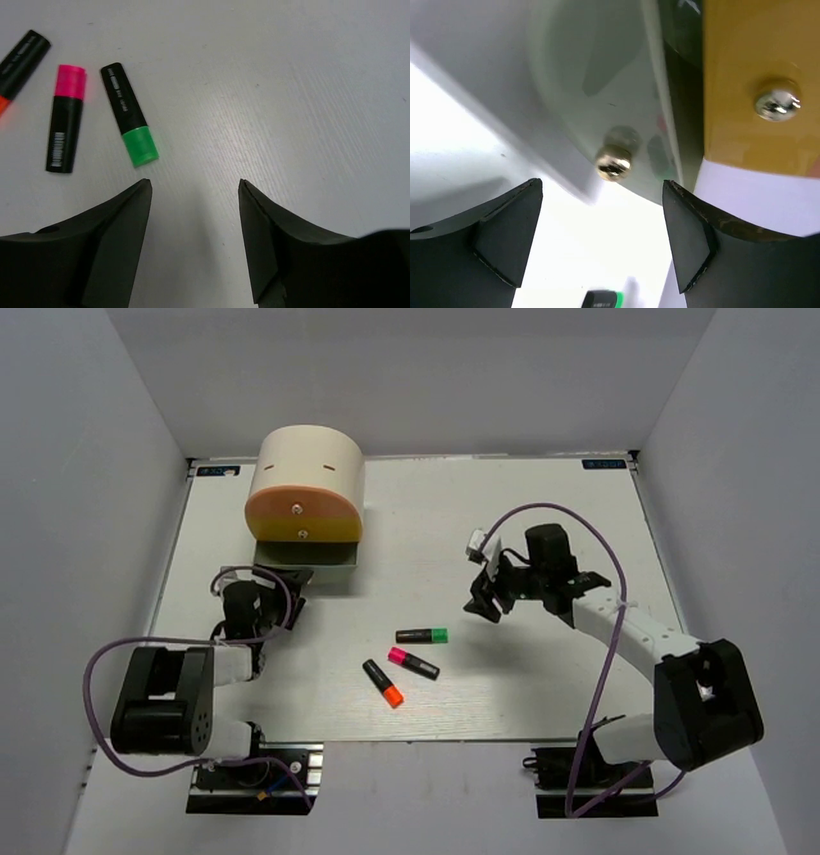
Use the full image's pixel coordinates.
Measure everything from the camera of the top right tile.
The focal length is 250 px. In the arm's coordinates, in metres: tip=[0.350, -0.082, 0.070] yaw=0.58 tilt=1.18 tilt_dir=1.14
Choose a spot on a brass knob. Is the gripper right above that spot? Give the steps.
Brass knob: at (614, 163)
Going straight down, the gripper lands at: (528, 167)
Gap right in the picture ≈ 0.004 m
Gap up in the picture ≈ 0.014 m
Picture right, in the arm's axes = (cos(yaw), sin(yaw)) = (cos(0.58), sin(0.58)) = (0.836, 0.548)
Picture up, in the arm's axes = (-sin(yaw), cos(yaw)) = (-0.548, 0.836)
Move = gap right · picture right + gap up · picture up = 0.004 · (0.836, 0.548) + 0.014 · (-0.548, 0.836) = (-0.004, 0.014) m
Goal = tip + move = (0.350, -0.082) + (-0.004, 0.014) = (0.346, -0.068) m
Length of the move = √((-0.004)² + 0.014²) = 0.015 m
Lined up (within 0.02 m)? 0.015 < 0.02, so yes
